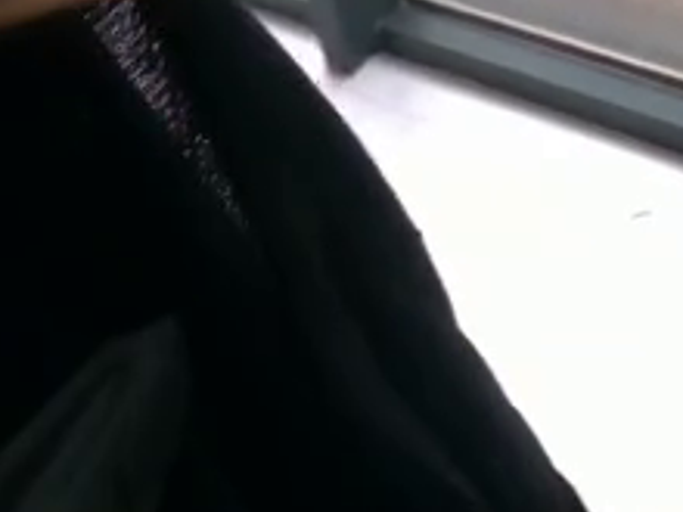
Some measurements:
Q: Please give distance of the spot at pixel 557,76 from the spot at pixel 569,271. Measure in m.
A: Roughly 0.37 metres.
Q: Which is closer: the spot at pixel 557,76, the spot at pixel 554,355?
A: The spot at pixel 554,355.
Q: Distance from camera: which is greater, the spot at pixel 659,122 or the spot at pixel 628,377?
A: The spot at pixel 659,122.
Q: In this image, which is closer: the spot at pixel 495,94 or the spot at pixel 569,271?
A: The spot at pixel 569,271.
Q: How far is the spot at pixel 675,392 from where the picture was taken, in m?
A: Roughly 1.24 metres.
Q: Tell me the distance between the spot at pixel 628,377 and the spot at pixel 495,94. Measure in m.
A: Roughly 0.62 metres.
